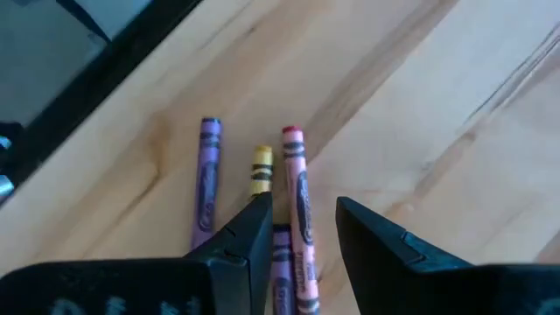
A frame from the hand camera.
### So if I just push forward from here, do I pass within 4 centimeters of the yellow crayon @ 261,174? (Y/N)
Y.

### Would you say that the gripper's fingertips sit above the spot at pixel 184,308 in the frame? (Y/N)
Y.

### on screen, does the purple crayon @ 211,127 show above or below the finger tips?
Above.

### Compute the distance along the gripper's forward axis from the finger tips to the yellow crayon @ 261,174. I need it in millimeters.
~12 millimeters.

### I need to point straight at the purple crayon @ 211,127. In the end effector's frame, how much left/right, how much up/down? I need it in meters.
0.043 meters to the left, then 0.025 meters up.

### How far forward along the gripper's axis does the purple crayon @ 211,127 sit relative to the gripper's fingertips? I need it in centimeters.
~2.4 centimeters.

